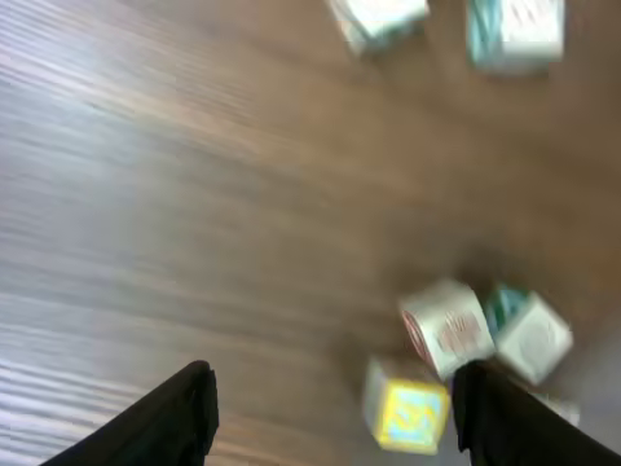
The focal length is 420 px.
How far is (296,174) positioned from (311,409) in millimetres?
117

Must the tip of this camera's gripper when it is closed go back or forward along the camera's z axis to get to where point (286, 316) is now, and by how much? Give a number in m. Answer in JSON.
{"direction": "forward", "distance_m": 0.110}

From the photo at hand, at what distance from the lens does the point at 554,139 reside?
20.9 centimetres

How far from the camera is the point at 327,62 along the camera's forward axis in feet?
0.645

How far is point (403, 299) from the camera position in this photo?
0.685 feet

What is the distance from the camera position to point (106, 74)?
18.9cm

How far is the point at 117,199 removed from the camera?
0.194 m

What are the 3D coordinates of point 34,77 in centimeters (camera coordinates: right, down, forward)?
(-11.7, -6.6, 18.7)

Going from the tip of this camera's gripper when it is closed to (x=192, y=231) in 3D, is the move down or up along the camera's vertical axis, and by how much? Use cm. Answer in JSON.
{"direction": "up", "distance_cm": 3.5}

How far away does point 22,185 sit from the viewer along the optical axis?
0.190 metres

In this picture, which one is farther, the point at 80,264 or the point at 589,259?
the point at 589,259

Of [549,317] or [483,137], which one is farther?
[483,137]

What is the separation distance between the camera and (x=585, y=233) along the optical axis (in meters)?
0.215

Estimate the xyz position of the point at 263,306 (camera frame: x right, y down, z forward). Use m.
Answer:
(-0.022, 0.035, 0.204)

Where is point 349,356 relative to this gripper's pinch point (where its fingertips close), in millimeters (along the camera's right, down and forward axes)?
(13, 28, 115)

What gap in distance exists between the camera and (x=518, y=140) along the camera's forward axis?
0.682 feet

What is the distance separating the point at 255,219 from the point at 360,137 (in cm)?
6.3

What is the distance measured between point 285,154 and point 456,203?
8.8 centimetres

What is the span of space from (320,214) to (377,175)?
34 millimetres

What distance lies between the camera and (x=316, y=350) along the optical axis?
20.8 centimetres

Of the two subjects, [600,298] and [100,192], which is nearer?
[100,192]

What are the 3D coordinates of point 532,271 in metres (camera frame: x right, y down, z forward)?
(0.118, 0.020, 0.215)

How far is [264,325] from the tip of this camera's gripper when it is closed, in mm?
114

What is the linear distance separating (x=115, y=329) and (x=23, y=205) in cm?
6.7

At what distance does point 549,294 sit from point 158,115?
0.215 m
